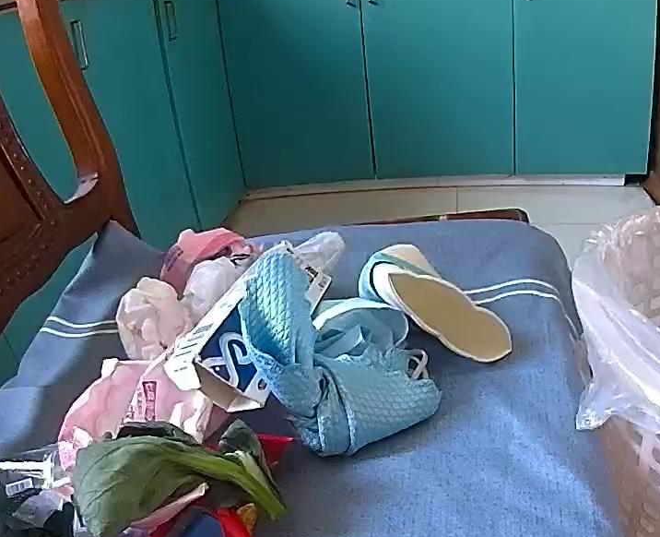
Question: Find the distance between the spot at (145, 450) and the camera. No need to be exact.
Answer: 22 centimeters

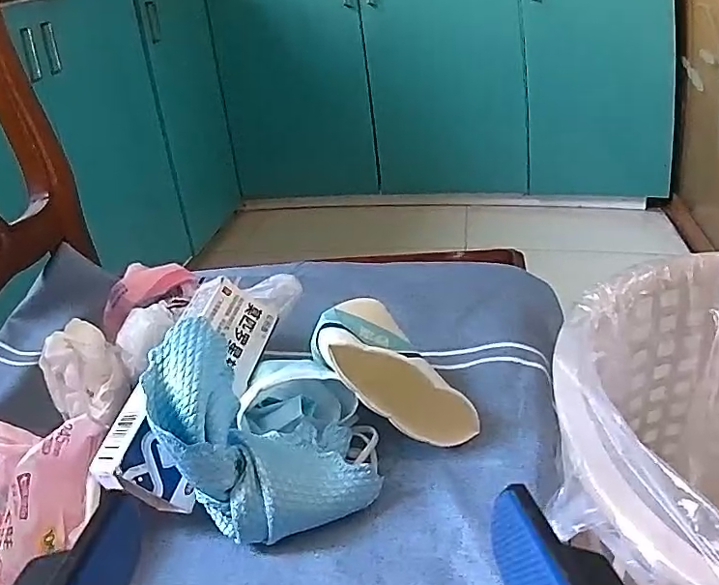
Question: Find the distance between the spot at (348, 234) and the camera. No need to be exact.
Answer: 158 centimeters

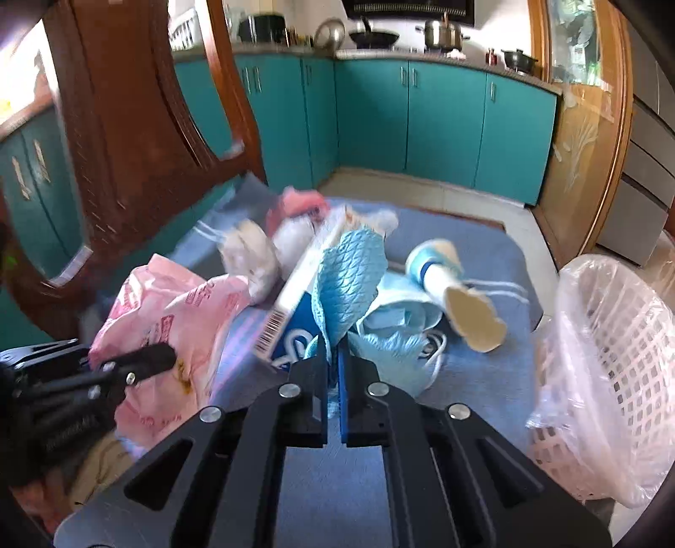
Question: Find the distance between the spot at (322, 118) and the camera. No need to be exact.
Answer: 119 centimeters

